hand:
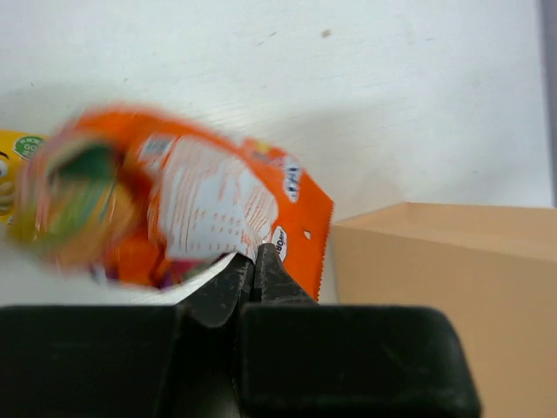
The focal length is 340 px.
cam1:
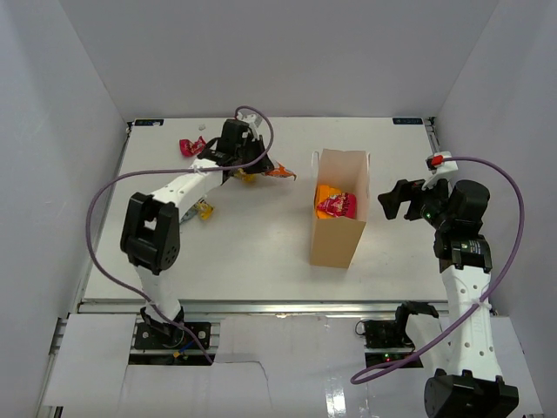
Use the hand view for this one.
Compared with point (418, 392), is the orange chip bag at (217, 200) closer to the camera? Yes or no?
no
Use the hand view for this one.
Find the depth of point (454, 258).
21.3 centimetres
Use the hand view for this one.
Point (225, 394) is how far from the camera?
6.6 centimetres
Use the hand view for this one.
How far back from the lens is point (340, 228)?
31.2 centimetres
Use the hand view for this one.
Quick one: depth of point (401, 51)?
35.0 centimetres
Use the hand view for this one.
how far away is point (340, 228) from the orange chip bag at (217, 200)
19.3 centimetres
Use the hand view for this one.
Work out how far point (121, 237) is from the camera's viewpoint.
13.9 centimetres
